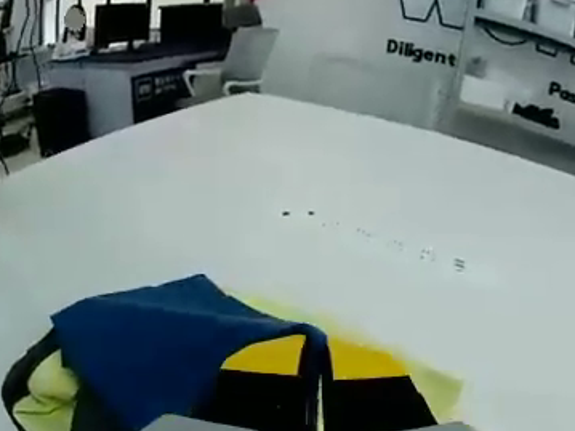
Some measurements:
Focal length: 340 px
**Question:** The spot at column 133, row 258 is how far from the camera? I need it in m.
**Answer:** 0.338 m

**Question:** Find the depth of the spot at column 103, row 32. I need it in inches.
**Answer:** 87.0 in

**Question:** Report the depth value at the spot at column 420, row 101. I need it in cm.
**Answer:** 96.6 cm

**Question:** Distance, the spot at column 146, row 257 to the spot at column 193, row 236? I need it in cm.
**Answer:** 6.3 cm

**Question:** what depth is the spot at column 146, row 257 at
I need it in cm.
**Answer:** 34.3 cm

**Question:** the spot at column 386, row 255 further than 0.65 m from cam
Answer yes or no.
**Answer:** no

